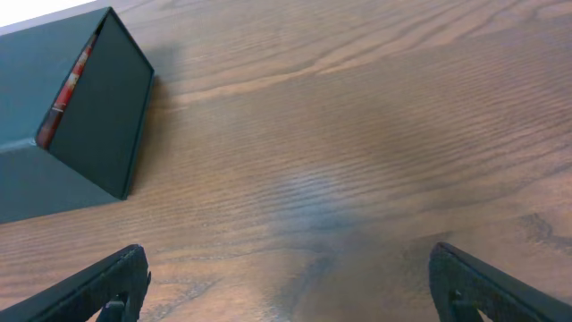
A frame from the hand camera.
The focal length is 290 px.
Measure the gap from the fingertips to the box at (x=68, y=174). Give it in cm. Answer in a sentence.

The box lies roughly 19.3 centimetres from the fingertips.

